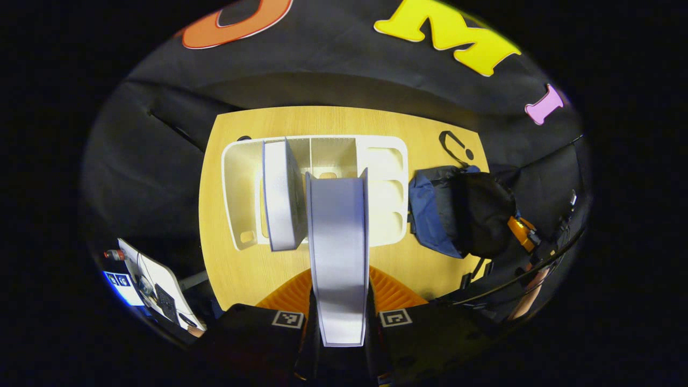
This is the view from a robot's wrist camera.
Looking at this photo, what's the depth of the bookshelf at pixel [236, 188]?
About 13.0in from the camera.

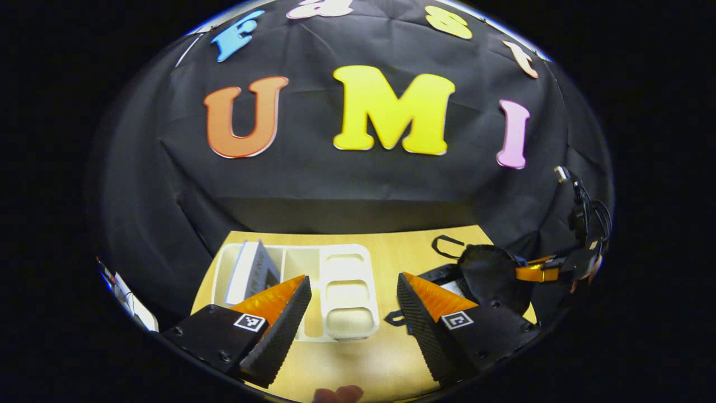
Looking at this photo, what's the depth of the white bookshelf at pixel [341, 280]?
About 12.3in from the camera.

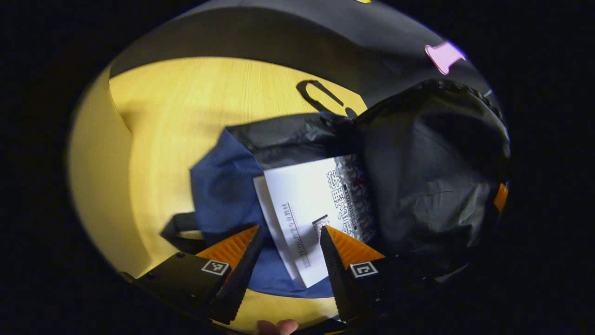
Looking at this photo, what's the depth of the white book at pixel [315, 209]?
About 6.1in from the camera.

